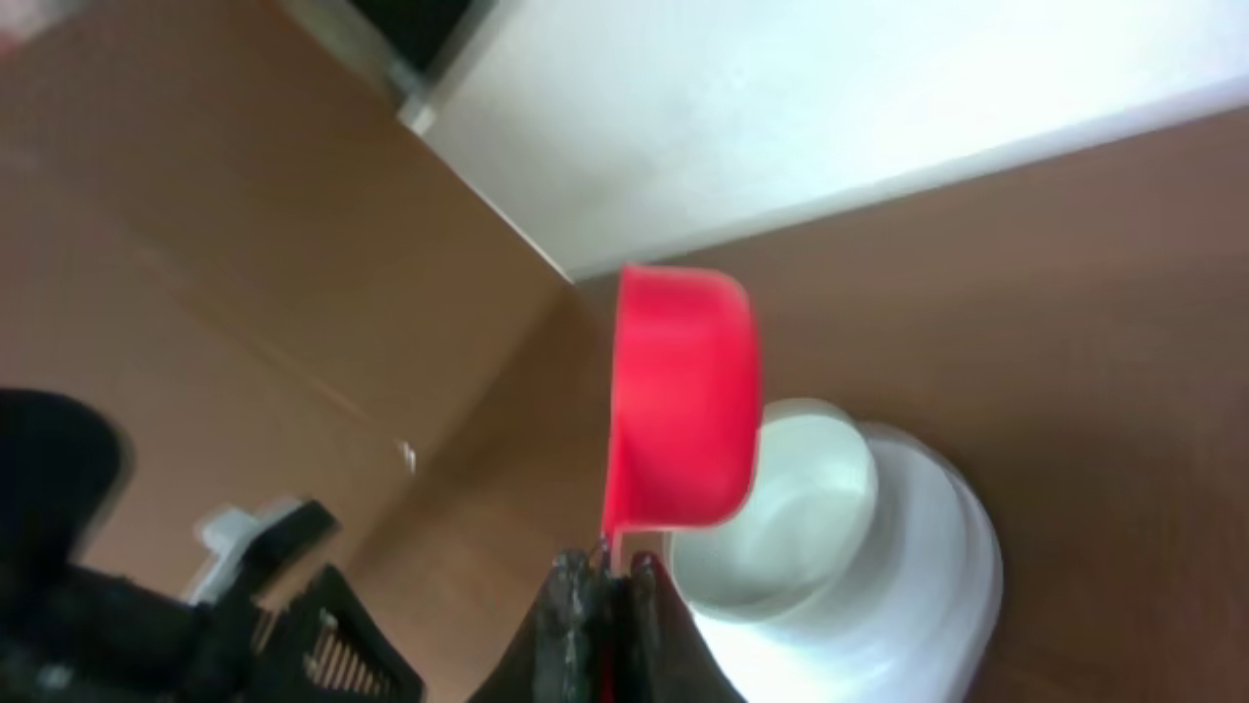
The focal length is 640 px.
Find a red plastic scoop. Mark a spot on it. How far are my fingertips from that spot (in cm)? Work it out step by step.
Where the fingertips would meet: at (617, 583), depth ≈ 9.5 cm
Red plastic scoop: at (687, 409), depth ≈ 9.6 cm
Ahead = object depth − fingertip depth = 9.6 − 9.5 = 0.1 cm
Right of the fingertips ≈ 1.1 cm
Down from the fingertips ≈ -2.6 cm
Distance = √(ahead² + right² + down²) = √(0.1² + 1.1² + (-2.6)²) = 2.8 cm
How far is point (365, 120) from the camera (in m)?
0.99
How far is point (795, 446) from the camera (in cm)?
35.4
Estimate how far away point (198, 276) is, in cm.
88.0
